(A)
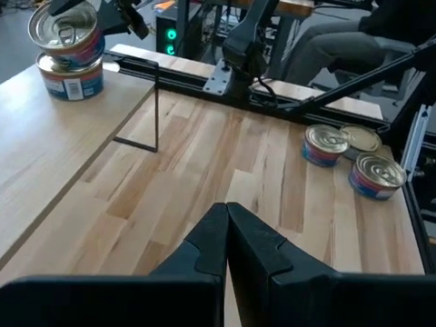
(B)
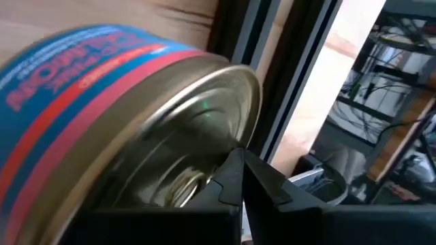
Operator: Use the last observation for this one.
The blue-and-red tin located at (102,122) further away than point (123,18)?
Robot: Nope
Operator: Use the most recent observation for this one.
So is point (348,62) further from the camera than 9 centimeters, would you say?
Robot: Yep
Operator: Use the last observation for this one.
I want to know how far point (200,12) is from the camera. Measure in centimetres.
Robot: About 9.8 centimeters
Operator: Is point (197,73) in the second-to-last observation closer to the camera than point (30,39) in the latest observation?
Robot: Nope
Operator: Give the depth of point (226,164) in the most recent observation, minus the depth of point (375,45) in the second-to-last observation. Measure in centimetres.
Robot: -165.4 centimeters
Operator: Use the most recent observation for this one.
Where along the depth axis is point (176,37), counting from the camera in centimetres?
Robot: About 9.8 centimeters
